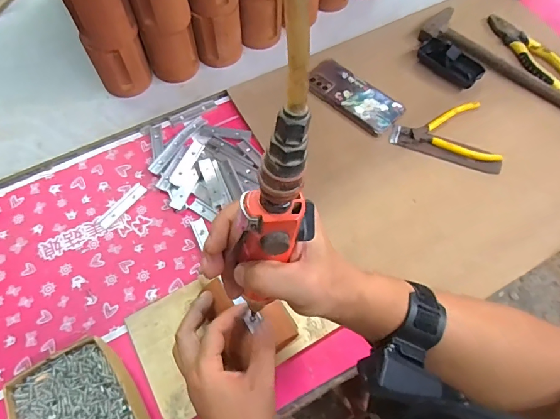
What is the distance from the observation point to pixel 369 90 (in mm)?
643

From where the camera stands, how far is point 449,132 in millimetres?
628

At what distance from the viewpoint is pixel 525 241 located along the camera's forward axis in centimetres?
55.8

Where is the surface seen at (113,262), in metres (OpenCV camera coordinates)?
(-0.226, 0.072, 0.546)

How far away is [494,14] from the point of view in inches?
27.42

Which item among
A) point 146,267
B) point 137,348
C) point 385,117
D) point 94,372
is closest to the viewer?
point 94,372

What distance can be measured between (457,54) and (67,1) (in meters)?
0.568

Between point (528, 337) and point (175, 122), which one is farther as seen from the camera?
point (175, 122)

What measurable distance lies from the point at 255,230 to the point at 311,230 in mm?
45

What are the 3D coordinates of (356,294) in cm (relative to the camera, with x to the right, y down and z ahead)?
(6.2, 6.9, 32.4)

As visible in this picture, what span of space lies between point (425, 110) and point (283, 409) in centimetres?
47.8

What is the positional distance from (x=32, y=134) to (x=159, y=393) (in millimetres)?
432

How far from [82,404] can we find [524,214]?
616 millimetres

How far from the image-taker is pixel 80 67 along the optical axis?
666mm

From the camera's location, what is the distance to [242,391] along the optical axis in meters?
0.368

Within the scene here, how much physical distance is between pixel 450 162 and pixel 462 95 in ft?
0.447

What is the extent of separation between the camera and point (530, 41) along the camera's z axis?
68.0cm

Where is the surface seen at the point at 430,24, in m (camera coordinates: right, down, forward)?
(0.263, -0.323, 0.695)

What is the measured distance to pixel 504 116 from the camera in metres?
0.628

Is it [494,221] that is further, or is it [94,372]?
[494,221]

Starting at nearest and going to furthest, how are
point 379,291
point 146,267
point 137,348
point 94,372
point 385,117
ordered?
1. point 379,291
2. point 94,372
3. point 137,348
4. point 146,267
5. point 385,117

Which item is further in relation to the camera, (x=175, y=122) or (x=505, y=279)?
(x=175, y=122)

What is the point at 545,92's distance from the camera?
0.631 metres
